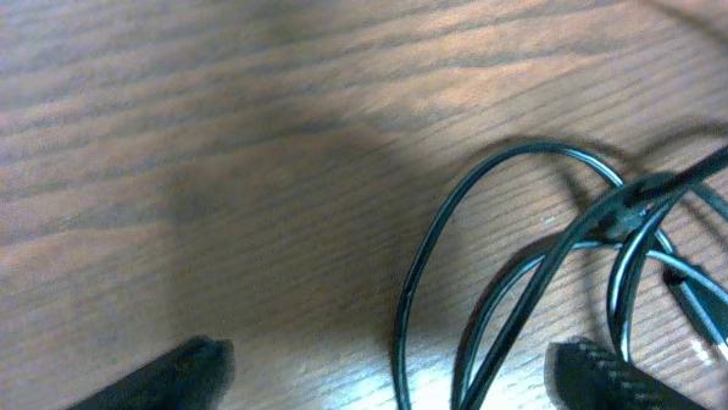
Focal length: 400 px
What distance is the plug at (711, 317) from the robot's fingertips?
5.3 in
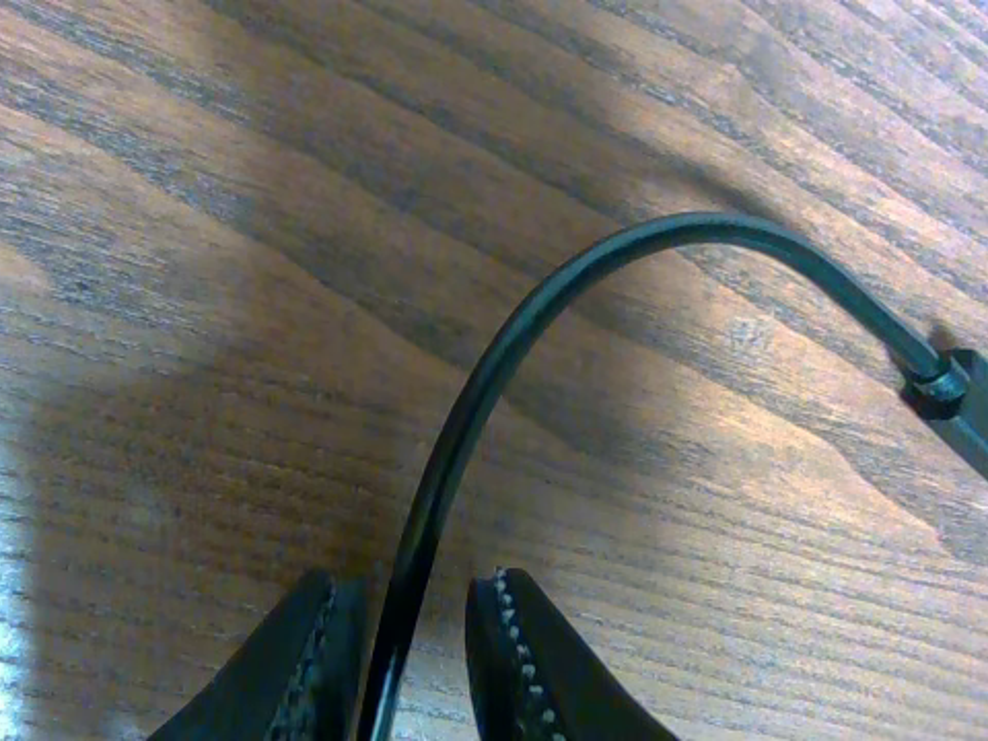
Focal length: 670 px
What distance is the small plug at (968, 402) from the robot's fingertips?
4.3 in
